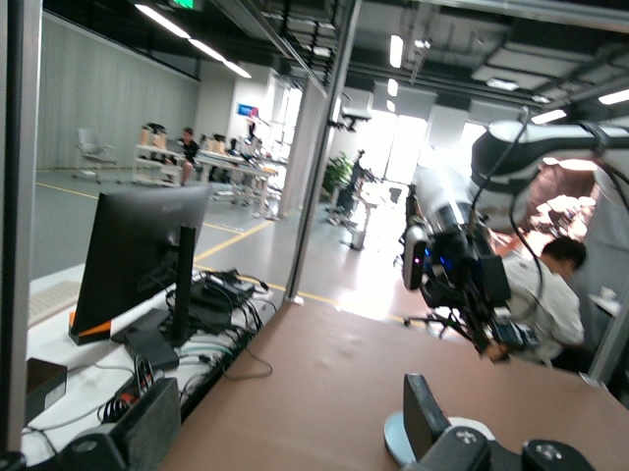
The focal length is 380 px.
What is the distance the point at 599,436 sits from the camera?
1.03 metres

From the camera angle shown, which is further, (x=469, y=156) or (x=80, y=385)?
(x=80, y=385)

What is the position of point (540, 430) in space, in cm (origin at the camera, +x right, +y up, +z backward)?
(59.0, -50.6, -100.0)

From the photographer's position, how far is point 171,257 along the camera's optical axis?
1.05 m

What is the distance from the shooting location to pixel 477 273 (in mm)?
486

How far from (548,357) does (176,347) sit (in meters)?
2.09

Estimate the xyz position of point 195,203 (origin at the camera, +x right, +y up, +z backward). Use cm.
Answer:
(-36.3, 10.7, -112.6)

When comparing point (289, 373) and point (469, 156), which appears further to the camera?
point (289, 373)

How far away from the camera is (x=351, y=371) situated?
1088 millimetres

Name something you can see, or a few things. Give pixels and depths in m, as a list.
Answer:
- blue plate (393, 438): 0.823 m

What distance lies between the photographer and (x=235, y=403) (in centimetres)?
85.0

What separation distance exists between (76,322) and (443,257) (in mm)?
717

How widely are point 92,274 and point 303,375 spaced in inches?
22.30

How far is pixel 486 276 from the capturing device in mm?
475

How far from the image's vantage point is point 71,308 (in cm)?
109.7

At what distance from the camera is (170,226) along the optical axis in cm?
100.1

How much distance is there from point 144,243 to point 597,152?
908 mm
